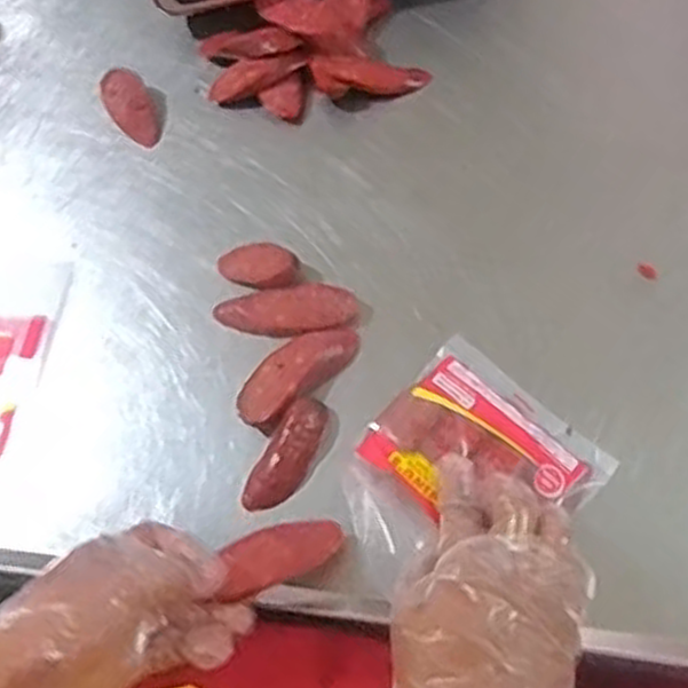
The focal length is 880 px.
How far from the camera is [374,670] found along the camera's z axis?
23.05 inches

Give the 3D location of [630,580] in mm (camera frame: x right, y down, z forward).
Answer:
(190, 156, 582)

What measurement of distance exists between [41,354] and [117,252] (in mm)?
101

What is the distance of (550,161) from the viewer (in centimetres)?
73.9

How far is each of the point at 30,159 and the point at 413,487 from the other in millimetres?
455

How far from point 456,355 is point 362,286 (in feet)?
0.318

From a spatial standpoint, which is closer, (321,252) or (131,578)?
(131,578)

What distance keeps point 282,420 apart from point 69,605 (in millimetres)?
197

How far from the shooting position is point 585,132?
74.9 cm

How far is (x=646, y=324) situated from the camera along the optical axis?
0.651 m

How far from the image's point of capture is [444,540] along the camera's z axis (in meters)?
0.556

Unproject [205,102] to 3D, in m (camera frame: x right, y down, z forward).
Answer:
(-0.124, -0.220, 0.799)

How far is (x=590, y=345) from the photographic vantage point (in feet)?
2.141

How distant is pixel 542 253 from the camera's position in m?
0.701

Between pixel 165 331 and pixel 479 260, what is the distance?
0.252m

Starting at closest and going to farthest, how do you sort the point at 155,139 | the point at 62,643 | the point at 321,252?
the point at 62,643
the point at 321,252
the point at 155,139

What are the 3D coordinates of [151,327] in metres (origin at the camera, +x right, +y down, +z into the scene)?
(-0.146, -0.014, 0.703)

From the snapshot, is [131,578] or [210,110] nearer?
[131,578]

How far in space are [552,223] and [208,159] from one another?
0.305 m

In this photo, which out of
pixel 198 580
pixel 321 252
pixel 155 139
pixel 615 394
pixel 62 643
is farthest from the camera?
pixel 155 139

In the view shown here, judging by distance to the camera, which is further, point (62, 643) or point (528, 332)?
point (528, 332)

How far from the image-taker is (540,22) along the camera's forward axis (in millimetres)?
801

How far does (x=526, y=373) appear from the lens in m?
0.650
